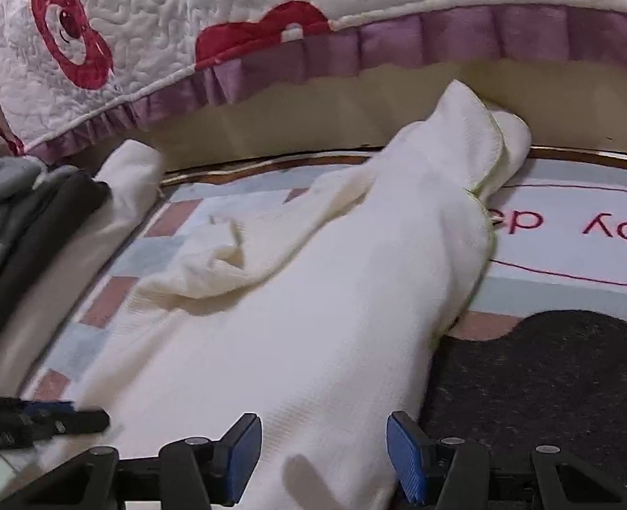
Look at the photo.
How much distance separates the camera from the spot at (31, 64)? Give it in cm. Somewhere near 60.2 centimeters.
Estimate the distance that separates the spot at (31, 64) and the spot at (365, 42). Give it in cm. Somewhere around 61.8 centimeters.
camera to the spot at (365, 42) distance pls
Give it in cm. About 35.5 centimeters from the camera.
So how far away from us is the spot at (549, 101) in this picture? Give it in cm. 30.9 centimeters, roughly.
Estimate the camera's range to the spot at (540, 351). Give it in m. Approximately 0.213 meters.
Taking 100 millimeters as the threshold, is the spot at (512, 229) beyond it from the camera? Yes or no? Yes
